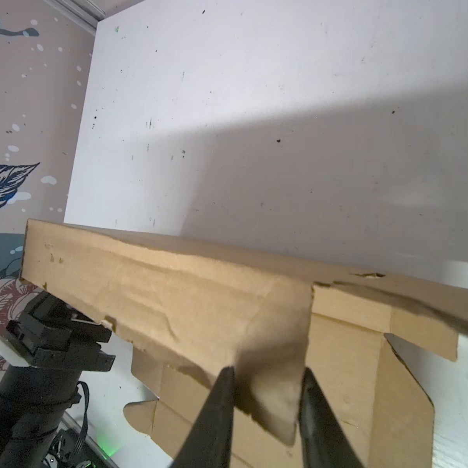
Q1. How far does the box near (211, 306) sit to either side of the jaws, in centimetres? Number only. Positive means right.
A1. -1.9

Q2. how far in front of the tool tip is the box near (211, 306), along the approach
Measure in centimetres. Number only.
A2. 1.5

